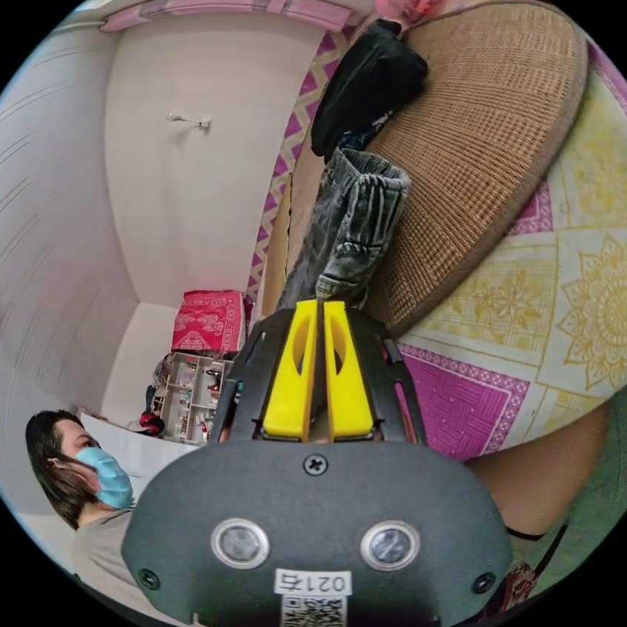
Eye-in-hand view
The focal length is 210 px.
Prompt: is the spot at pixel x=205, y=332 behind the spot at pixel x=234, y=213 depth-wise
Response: yes

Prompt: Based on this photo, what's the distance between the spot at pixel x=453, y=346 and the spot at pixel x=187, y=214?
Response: approximately 10.4 feet

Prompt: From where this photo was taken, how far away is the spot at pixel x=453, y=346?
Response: approximately 0.7 feet

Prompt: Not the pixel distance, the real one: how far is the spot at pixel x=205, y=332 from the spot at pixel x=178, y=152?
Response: approximately 8.7 feet

